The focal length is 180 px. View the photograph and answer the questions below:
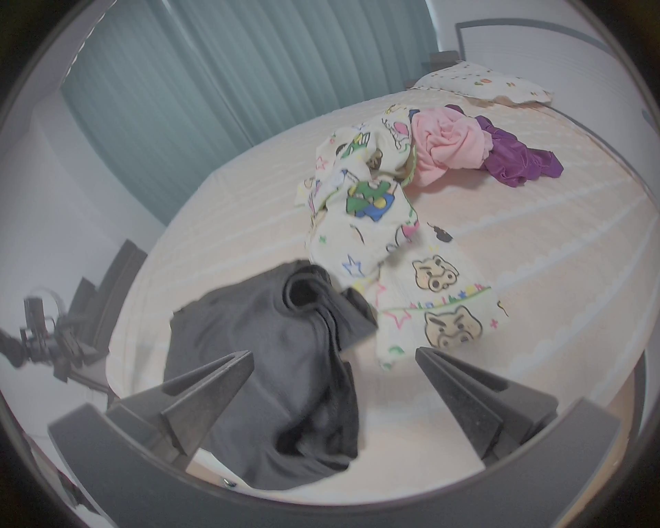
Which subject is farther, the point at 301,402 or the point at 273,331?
the point at 273,331

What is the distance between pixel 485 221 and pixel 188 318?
0.429 meters

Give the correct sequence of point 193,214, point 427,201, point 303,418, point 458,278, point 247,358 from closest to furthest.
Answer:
point 247,358, point 303,418, point 458,278, point 427,201, point 193,214

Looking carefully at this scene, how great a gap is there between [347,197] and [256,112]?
1570mm

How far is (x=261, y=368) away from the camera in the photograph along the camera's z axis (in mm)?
142

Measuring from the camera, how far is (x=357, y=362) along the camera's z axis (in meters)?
0.145

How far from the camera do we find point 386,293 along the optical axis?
0.154 metres

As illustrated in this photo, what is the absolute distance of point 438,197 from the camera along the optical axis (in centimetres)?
21.9

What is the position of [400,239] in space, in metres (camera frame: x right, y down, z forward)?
(0.061, -0.021, 0.148)

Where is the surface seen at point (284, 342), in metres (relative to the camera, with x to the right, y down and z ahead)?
(-0.041, 0.070, 0.150)

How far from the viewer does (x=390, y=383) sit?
0.413ft

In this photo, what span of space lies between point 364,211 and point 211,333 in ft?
0.740

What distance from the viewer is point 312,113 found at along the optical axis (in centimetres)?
113.3

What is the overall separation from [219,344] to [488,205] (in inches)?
14.84

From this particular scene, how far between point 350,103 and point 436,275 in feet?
5.111

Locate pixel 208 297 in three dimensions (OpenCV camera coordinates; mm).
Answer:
(-187, 51, 240)

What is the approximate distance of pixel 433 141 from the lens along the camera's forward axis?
17.5 centimetres

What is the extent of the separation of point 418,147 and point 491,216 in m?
0.127

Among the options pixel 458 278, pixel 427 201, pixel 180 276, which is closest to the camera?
pixel 458 278

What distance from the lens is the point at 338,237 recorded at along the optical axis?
0.164m

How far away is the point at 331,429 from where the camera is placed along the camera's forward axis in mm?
107

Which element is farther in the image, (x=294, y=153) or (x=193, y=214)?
(x=193, y=214)

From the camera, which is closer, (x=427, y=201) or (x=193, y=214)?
(x=427, y=201)
